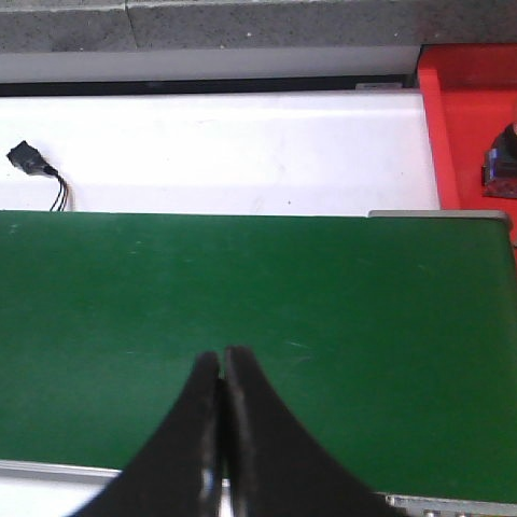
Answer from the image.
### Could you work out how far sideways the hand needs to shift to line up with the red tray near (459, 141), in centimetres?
right 18.2cm

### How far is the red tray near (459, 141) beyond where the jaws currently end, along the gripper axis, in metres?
0.306m

